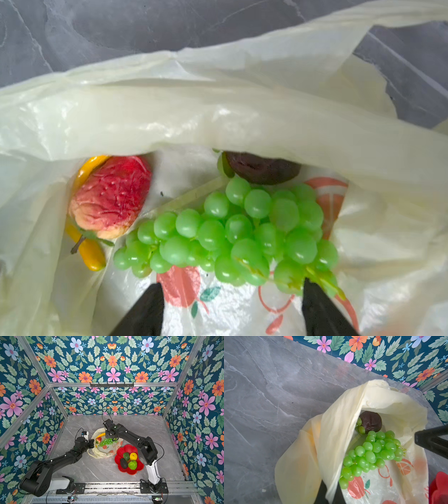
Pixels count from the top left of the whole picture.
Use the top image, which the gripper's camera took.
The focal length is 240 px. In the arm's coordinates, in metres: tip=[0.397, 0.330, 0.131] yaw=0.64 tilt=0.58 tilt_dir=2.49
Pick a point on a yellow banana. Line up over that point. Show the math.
Yellow banana: pixel (92, 259)
Spot straight below the gripper: (242, 259)
Gap right in the picture: about -0.137 m
Gap up in the picture: about -0.020 m
Picture right, in the arm's axes = (cos(yaw), sin(yaw)) = (cos(0.64), sin(0.64)) = (0.802, 0.597)
Picture up, in the arm's axes = (-sin(yaw), cos(yaw)) = (-0.597, 0.802)
Move = gap right * picture right + gap up * picture up = -0.137 * (0.802, 0.597) + (-0.020) * (-0.597, 0.802) = (-0.098, -0.098) m
Goal = tip + move = (0.397, 0.330) + (-0.098, -0.098) = (0.299, 0.232) m
Length of the move = sqrt((-0.098)^2 + (-0.098)^2) = 0.139 m
Lined up before the move (within 0.02 m)? 0.139 >= 0.02, so no
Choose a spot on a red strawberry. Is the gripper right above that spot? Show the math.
Red strawberry: pixel (110, 198)
Spot straight below the gripper: (242, 259)
Gap right in the picture: about -0.105 m
Gap up in the picture: about 0.031 m
Picture right, in the arm's axes = (cos(yaw), sin(yaw)) = (cos(0.64), sin(0.64)) = (0.802, 0.597)
Picture up, in the arm's axes = (-sin(yaw), cos(yaw)) = (-0.597, 0.802)
Move = gap right * picture right + gap up * picture up = -0.105 * (0.802, 0.597) + 0.031 * (-0.597, 0.802) = (-0.103, -0.038) m
Goal = tip + move = (0.397, 0.330) + (-0.103, -0.038) = (0.294, 0.292) m
Length of the move = sqrt((-0.103)^2 + (-0.038)^2) = 0.110 m
Lined up (within 0.02 m)? 0.110 >= 0.02, so no
